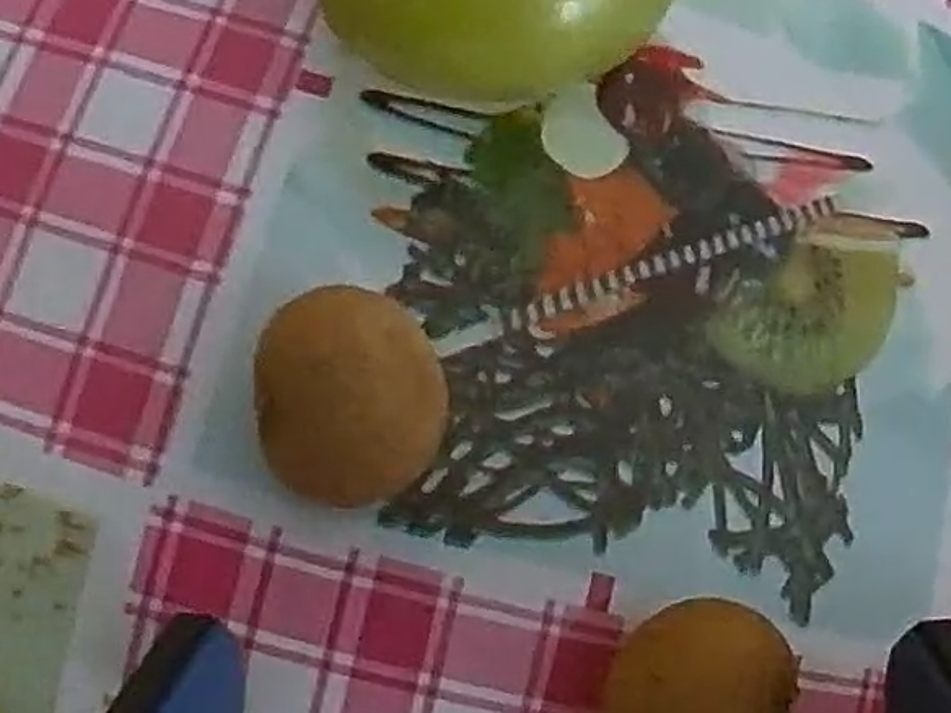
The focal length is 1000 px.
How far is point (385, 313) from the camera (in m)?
0.115
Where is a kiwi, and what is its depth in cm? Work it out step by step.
Position in the image: (806, 321)
Edge pixels: (772, 269), (867, 365)
Apparent size = √((867 - 772)² + (365 - 269)²) = 135 px
Actual size ≈ 2.2 cm
Depth = focal length · actual size / apparent size = 1000 · 2.2 / 135 = 16.3 cm
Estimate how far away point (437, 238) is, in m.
0.140
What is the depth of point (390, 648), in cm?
12.6
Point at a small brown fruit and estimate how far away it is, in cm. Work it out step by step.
Position in the image: (346, 373)
Edge pixels: (350, 287), (350, 507)
Apparent size = 507 - 287 = 220 px
Actual size ≈ 2.6 cm
Depth = focal length · actual size / apparent size = 1000 · 2.6 / 220 = 11.8 cm
